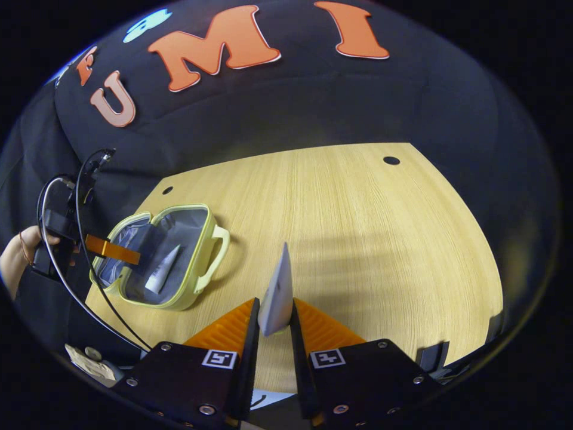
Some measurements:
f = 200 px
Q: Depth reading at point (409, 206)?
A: 15.1 inches
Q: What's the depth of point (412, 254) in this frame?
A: 11.8 inches
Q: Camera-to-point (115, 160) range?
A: 21.9 inches
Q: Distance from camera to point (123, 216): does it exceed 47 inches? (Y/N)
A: N
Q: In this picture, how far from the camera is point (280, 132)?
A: 23.5 inches
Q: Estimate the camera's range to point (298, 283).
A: 12.3 inches
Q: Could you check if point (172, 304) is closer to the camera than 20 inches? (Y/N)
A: Y
